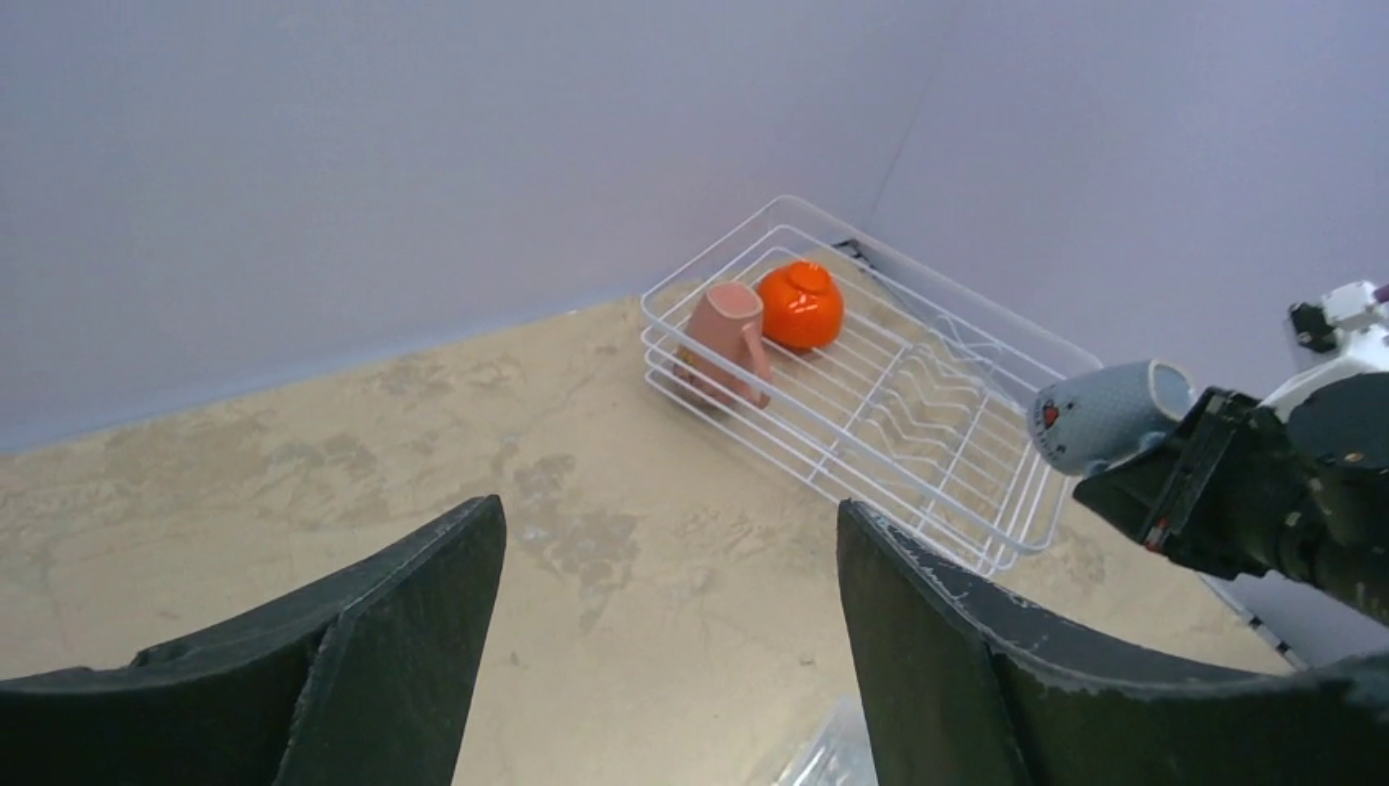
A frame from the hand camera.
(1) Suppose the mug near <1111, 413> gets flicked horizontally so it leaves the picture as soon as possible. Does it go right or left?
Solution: Right.
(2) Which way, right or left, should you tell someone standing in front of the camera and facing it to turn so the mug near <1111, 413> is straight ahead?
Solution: Left.
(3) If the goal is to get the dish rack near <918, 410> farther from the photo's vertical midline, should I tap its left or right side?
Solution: Left.
